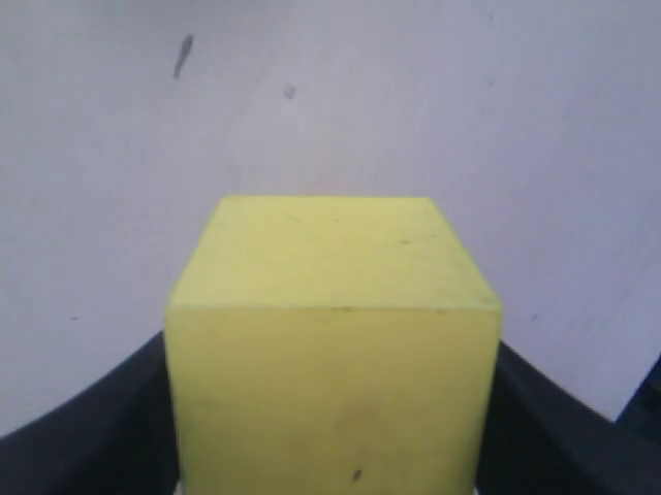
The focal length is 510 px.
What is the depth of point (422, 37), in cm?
15.6
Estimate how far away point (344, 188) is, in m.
0.179
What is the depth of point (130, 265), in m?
0.188
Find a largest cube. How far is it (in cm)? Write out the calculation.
Location: (334, 322)
Endpoints: (166, 345), (497, 345)
Apparent span = 497 − 166 = 331 px
True span ≈ 5.7 cm
Depth = focal length × true span / apparent span = 510 × 5.7 / 331 = 8.8 cm
